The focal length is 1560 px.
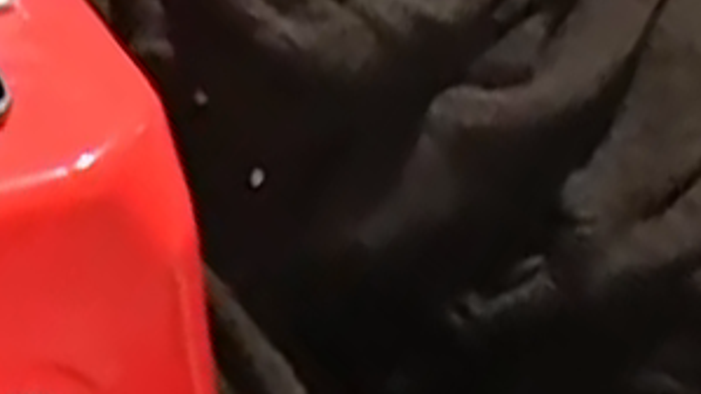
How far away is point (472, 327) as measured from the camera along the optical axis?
1023 millimetres

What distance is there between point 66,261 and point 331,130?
388 millimetres

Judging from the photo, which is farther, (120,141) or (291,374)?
(291,374)

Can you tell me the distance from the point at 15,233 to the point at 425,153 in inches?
16.97

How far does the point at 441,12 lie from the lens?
0.946 m

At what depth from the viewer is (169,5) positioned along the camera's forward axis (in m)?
0.979

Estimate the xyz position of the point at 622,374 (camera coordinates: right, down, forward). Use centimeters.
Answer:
(18.5, 12.1, 107.3)

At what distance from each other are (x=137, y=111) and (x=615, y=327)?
523 millimetres

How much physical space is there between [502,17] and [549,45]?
0.126 feet

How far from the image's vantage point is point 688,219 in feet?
3.521

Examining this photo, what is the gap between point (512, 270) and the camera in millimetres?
1021

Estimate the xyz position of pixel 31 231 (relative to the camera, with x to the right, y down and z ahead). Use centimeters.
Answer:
(-11.8, 1.3, 57.7)

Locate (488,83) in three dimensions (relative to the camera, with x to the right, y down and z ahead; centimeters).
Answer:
(8.7, -7.1, 98.2)

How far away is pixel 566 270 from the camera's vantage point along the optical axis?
1036mm

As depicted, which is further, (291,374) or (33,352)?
(291,374)

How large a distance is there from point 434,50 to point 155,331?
1.215 feet

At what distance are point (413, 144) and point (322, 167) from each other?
0.192 feet

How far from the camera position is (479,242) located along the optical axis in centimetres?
100.5

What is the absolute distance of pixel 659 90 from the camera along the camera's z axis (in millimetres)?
1075

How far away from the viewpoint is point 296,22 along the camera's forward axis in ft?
3.083
